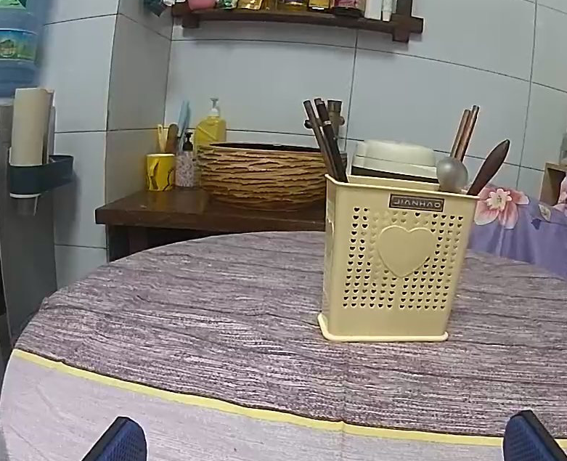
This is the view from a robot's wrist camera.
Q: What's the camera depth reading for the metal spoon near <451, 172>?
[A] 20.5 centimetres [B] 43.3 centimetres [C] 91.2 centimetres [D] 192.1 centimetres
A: [B]
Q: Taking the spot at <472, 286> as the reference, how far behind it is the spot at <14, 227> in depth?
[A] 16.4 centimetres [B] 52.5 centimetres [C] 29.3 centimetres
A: [C]
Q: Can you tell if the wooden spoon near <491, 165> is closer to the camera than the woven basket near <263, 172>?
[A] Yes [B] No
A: [A]
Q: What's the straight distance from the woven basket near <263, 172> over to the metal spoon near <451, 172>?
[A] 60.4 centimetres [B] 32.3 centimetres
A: [A]
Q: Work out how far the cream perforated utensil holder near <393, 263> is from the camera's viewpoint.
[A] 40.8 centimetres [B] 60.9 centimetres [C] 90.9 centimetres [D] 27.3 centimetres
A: [A]
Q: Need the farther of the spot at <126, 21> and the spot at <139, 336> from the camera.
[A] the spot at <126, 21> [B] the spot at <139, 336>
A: [A]
